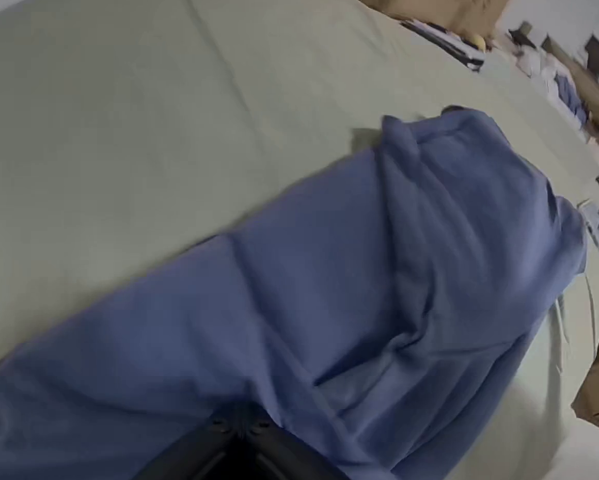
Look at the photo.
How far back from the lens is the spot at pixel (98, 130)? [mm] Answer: 127
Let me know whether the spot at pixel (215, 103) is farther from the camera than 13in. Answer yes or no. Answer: no
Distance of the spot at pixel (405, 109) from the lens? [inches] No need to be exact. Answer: 8
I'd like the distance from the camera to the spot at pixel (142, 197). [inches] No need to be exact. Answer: 5
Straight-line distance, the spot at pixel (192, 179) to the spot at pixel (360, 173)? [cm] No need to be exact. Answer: 9
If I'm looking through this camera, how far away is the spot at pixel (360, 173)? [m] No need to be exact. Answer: 0.16
